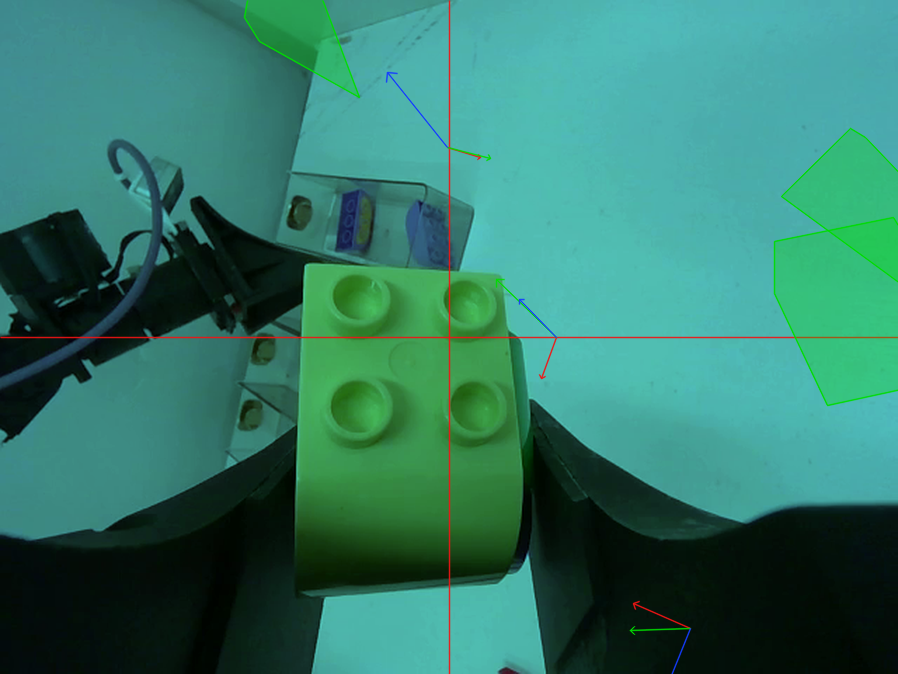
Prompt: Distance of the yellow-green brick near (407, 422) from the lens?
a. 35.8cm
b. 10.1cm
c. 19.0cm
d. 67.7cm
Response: b

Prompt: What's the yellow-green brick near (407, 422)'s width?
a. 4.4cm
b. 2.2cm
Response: a

